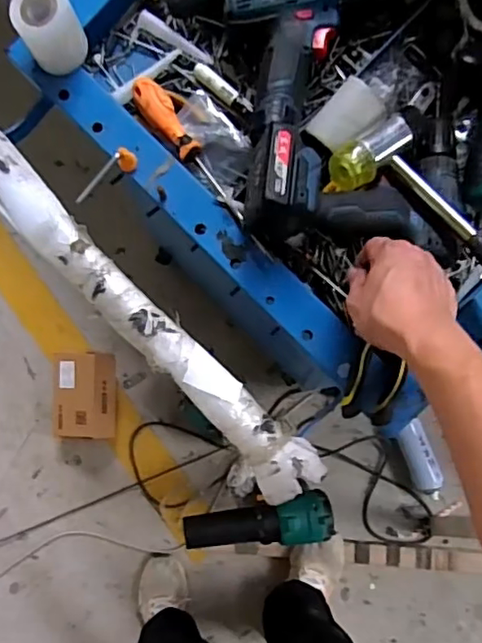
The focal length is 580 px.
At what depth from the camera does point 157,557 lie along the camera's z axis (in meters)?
1.277

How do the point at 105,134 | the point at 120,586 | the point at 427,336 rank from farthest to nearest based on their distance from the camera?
the point at 120,586, the point at 105,134, the point at 427,336

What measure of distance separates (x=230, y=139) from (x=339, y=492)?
90.8 centimetres

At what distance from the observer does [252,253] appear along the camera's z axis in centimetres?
61.9

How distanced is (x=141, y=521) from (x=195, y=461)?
188 mm

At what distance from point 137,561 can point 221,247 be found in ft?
3.073

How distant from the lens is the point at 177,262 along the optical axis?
135.6 centimetres

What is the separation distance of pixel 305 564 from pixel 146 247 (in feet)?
2.600

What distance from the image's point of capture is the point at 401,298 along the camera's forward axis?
48.6 cm

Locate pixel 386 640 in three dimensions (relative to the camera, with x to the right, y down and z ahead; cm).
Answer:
(32.8, 71.8, 127.1)

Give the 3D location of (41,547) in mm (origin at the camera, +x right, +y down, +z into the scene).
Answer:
(-480, 544, 1314)

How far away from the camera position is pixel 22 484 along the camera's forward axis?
1.315 meters

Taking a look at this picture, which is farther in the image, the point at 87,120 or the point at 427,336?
the point at 87,120

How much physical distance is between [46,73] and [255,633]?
1186 mm

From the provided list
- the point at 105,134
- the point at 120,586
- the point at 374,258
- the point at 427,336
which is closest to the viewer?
the point at 427,336

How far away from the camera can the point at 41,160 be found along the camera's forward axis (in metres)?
1.366

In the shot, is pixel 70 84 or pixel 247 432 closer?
pixel 247 432

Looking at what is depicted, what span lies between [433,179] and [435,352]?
0.233 m

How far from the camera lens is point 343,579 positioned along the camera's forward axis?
1280 mm

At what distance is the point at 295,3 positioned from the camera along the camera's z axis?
62.7 cm

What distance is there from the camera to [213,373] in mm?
557

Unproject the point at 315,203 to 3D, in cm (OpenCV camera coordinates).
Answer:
(6.7, -10.7, 56.0)
